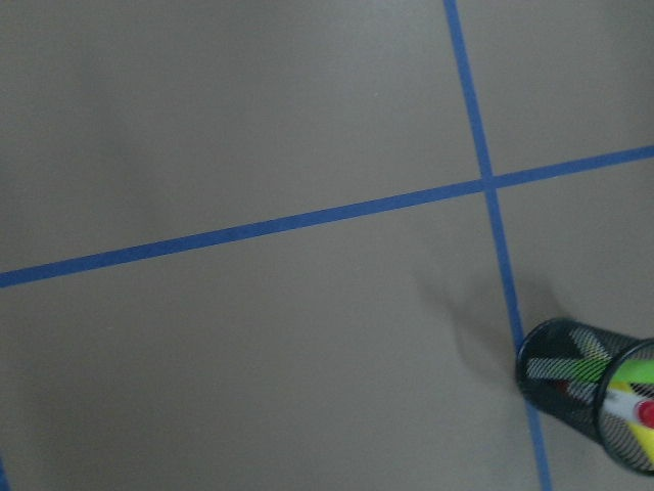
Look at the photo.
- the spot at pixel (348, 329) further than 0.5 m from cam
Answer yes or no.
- No.
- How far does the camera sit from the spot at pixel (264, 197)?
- The depth is 0.350 m.
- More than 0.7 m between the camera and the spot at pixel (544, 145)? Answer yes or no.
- No.
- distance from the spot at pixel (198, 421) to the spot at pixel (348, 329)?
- About 0.131 m.
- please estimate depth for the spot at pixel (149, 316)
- About 0.344 m.
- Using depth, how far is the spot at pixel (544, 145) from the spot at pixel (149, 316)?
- It comes to 0.330 m.
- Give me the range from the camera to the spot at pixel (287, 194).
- That's 0.352 m.
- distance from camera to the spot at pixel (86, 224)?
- Somewhere near 0.335 m.
